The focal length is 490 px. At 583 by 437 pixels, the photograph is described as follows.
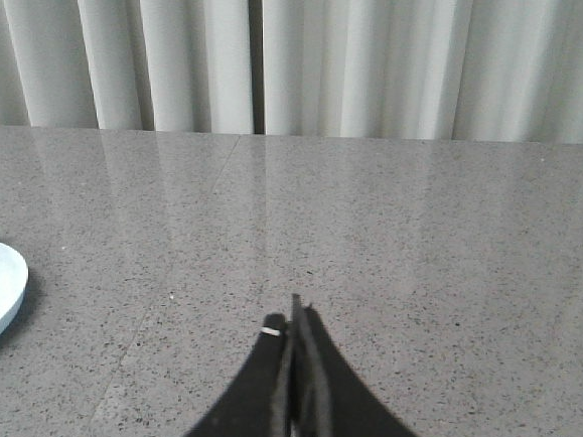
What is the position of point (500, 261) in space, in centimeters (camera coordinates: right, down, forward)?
(18.9, 3.8, 45.3)

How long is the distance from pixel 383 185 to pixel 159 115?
1.226ft

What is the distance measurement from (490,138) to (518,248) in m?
0.319

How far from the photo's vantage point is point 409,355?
347mm

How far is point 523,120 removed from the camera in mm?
717

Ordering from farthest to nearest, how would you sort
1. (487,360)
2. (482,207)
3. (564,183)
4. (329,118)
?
(329,118), (564,183), (482,207), (487,360)

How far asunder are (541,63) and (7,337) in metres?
0.693

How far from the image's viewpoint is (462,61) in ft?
2.279

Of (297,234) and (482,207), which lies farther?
(482,207)

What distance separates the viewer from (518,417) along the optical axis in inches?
11.93

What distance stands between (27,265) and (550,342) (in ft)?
1.403

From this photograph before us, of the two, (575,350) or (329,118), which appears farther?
(329,118)

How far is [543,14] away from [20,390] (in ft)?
2.299

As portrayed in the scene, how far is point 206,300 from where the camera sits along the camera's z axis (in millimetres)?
396

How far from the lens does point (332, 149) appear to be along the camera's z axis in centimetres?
70.2

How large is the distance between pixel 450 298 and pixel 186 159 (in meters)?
0.399

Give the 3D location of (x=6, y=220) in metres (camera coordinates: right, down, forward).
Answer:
(-0.293, 0.001, 0.510)

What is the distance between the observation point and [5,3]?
687mm

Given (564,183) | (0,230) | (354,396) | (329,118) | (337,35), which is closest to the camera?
(354,396)

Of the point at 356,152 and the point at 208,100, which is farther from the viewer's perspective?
the point at 208,100

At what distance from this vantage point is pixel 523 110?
2.327 ft

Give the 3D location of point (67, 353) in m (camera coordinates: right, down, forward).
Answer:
(-0.155, 0.094, 0.345)

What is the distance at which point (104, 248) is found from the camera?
0.465 meters
